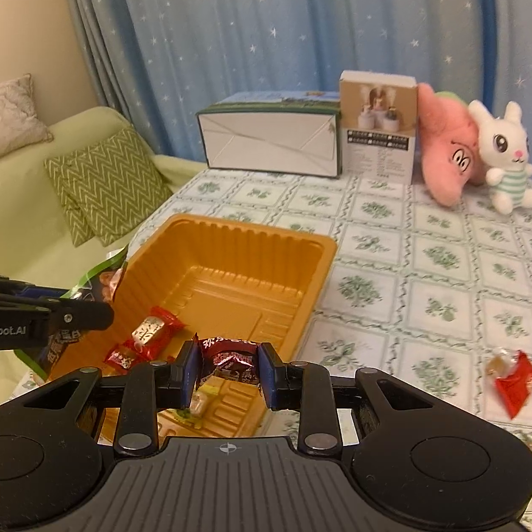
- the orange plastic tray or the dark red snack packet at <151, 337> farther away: The orange plastic tray.
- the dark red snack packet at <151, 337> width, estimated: 37 mm.
